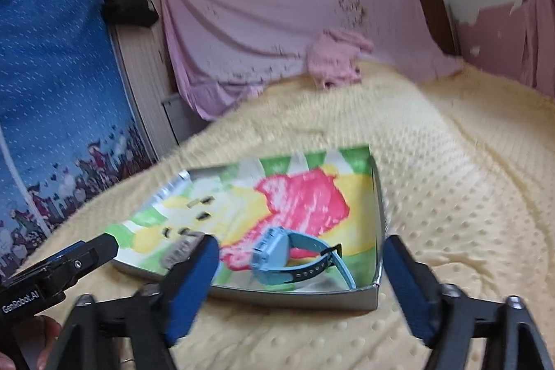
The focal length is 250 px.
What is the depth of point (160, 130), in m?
1.387
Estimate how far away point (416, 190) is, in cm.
30.2
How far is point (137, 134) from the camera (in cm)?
115.7
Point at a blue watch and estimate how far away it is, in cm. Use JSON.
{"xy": [270, 258], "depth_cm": 21.4}
